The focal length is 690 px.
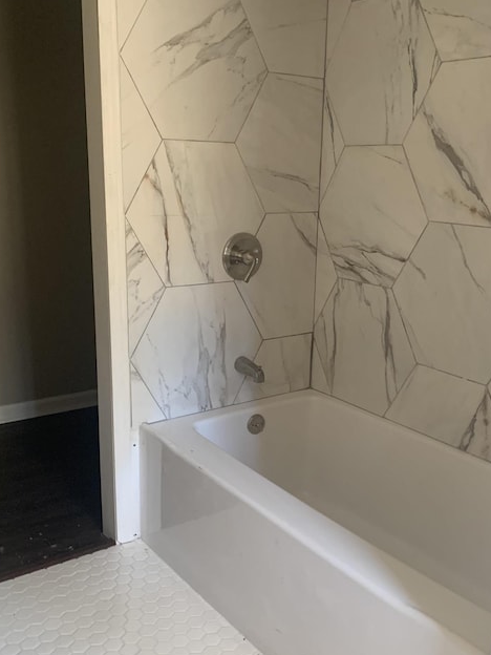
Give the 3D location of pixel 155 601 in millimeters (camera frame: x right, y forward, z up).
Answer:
(-250, 1904, -765)

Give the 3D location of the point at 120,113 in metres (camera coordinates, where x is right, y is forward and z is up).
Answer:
(-0.35, 1.93, 0.59)

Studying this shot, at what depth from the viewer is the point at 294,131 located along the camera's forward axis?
2270mm

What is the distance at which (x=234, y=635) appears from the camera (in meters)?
1.77

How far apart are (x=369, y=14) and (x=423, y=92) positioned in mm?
351

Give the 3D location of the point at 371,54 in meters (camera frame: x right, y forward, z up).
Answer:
(0.38, 2.10, 0.83)

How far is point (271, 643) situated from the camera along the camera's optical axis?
1.65 m

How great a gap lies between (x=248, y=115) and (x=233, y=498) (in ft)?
3.86

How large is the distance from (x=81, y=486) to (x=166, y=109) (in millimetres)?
1391

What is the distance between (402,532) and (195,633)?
2.32ft

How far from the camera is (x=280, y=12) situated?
217 centimetres

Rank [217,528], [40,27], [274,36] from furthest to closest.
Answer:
[40,27] → [274,36] → [217,528]

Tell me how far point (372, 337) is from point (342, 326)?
0.50 feet

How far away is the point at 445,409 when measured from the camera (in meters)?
2.00

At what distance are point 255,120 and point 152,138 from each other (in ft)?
1.21

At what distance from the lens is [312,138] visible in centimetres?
232

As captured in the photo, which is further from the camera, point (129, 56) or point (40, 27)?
point (40, 27)

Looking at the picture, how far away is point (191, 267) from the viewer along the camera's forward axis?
2158 mm

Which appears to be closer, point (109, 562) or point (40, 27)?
point (109, 562)

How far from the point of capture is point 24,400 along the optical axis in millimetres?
3317

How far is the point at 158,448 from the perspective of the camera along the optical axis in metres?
2.07

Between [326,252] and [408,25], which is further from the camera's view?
[326,252]

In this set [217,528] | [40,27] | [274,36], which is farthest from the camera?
[40,27]
